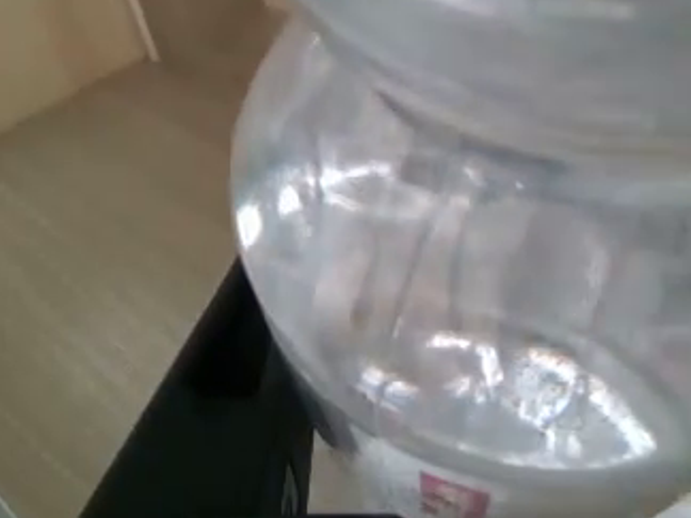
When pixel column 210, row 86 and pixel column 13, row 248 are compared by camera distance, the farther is pixel column 210, row 86.
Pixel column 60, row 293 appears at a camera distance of 0.52 m.
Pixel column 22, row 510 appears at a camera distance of 0.39 m.
